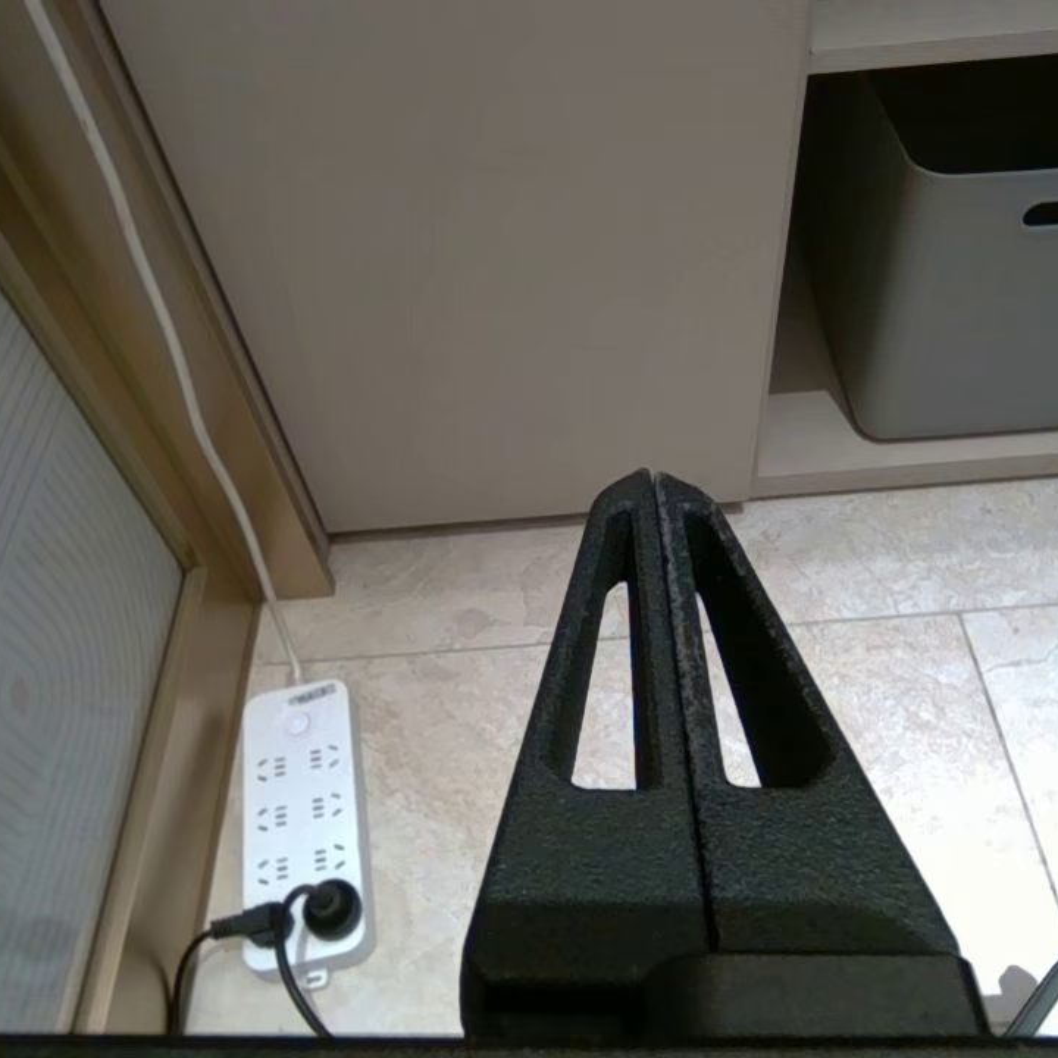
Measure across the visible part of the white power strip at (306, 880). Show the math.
Physical size ≈ 24.3 cm
Edge pixels: (289, 687), (316, 987)
Size in the image = √((316 - 289)² + (987 - 687)²) = 301 px
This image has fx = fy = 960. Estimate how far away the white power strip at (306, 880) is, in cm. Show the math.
Depth = focal length × physical size / size in the image = 960 × 24.3 / 301 = 77.5 cm
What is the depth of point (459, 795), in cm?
79.3
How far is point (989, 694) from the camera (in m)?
0.816
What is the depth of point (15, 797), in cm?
54.8
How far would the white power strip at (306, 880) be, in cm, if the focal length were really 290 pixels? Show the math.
Depth = focal length × physical size / size in the image = 290 × 24.3 / 301 = 23.4 cm
